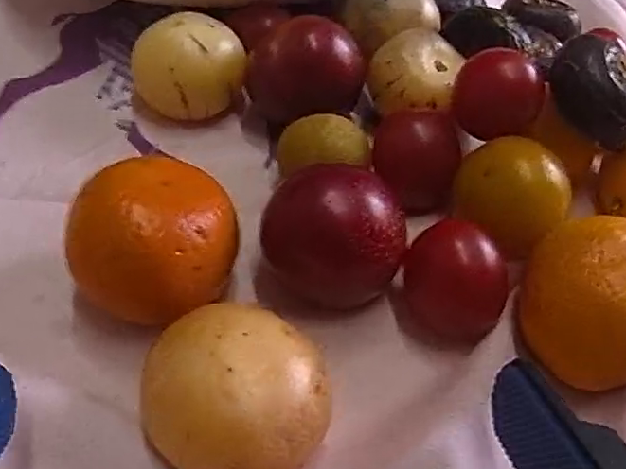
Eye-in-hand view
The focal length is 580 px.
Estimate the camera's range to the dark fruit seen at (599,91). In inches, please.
Depth: 5.9 in.

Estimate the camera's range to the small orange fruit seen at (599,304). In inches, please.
Depth: 4.6 in.

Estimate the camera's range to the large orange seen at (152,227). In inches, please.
Depth: 5.2 in.

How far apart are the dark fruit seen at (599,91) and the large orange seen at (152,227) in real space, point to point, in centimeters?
About 13.5 cm apart.

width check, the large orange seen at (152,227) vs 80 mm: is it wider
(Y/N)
N.

